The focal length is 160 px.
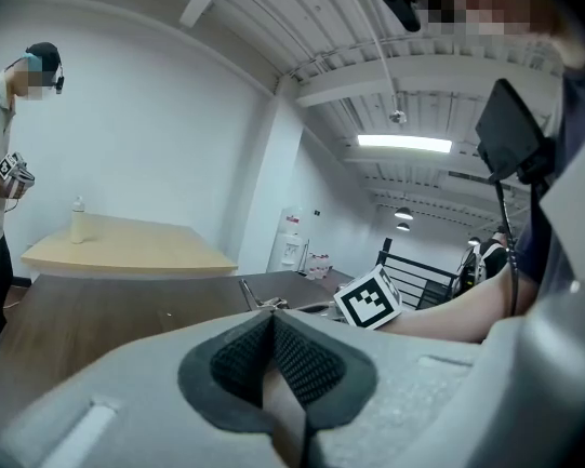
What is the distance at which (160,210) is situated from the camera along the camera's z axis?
1.238 metres

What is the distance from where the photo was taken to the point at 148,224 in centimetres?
109.5

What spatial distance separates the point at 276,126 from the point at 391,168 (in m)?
3.254

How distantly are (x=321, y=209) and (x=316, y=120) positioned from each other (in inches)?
66.74

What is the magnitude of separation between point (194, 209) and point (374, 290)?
1.742m

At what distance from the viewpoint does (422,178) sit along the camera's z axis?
3.529 m

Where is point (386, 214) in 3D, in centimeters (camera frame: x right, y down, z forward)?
(316.4, -64.7, 519.8)

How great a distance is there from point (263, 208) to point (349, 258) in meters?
4.334

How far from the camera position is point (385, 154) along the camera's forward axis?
284.9 centimetres

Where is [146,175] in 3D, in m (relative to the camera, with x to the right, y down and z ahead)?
(-1.255, -0.520, 1.064)

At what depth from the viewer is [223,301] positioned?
19.93 inches

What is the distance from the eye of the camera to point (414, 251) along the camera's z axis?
4583mm

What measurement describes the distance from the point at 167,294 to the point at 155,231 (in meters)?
0.850

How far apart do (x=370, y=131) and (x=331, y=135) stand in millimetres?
729

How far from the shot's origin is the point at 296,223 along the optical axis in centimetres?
241.2

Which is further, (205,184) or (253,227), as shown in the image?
(253,227)

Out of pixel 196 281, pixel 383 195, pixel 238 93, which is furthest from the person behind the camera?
pixel 383 195

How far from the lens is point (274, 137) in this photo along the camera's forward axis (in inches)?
68.45

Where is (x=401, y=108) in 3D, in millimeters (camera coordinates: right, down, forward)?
(1546, -1706, 1747)

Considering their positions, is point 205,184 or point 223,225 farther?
point 223,225

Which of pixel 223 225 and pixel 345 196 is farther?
pixel 345 196

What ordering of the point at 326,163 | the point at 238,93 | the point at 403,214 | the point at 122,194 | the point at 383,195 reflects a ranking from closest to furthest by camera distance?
the point at 122,194
the point at 238,93
the point at 326,163
the point at 403,214
the point at 383,195

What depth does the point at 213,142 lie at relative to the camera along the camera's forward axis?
1.450 m
